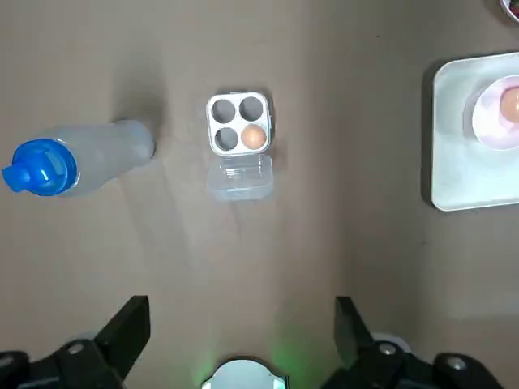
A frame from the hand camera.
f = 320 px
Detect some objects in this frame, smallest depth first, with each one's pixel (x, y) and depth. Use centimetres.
plastic bottle with blue cap: [63, 160]; 34.3 cm
brown egg: [254, 137]; 52.3 cm
white tray: [238, 121]; 53.8 cm
white egg carton: [228, 114]; 54.8 cm
pink bowl: [490, 126]; 55.0 cm
white tray: [466, 173]; 58.1 cm

